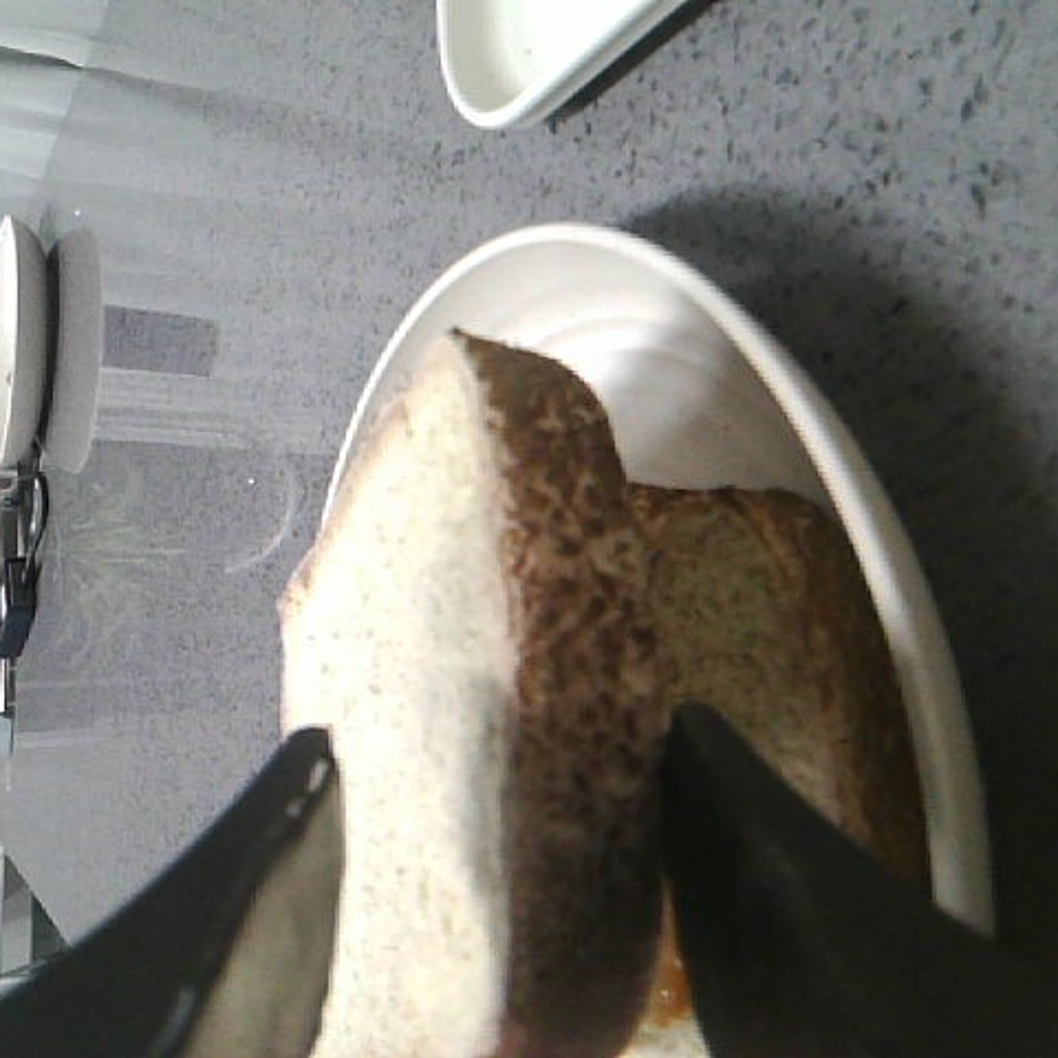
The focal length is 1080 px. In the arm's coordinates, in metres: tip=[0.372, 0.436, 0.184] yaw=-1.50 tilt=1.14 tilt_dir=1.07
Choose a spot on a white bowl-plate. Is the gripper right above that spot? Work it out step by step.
White bowl-plate: at (708, 402)
Spot straight below the gripper: (517, 801)
Gap right in the image ≈ -0.026 m (measured parallel to the ground, though from here the point appears right of the landing spot)
Gap up in the image ≈ 0.056 m
Image right, in the arm's axes = (cos(yaw), sin(yaw)) = (cos(-1.50), sin(-1.50)) = (0.071, -0.997)
Image up, in the arm's axes = (-sin(yaw), cos(yaw)) = (0.997, 0.071)
Move = gap right × image right + gap up × image up = -0.026 × (0.071, -0.997) + 0.056 × (0.997, 0.071) = (0.054, 0.030) m
Target = tip + move = (0.372, 0.436) + (0.054, 0.030) = (0.426, 0.466) m
Length of the move = √(0.054² + 0.030²) = 0.062 m
Lined up (within 0.02 m)? 0.062 ≥ 0.02, so no
